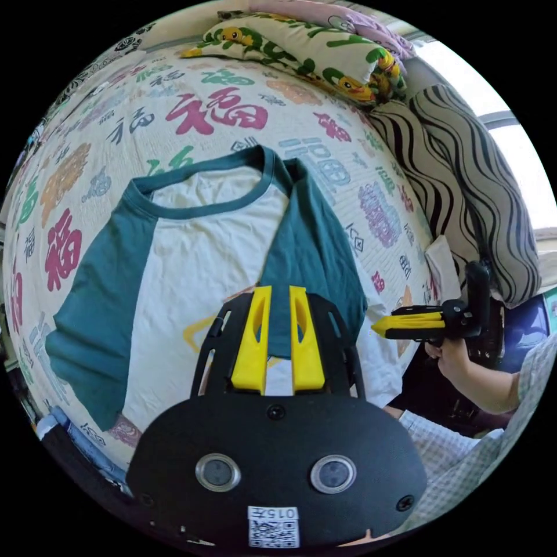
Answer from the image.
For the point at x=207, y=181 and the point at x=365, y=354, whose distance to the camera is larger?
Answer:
The point at x=365, y=354
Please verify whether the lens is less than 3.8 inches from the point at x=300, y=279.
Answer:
Nope
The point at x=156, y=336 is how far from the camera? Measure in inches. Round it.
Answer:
About 6 inches
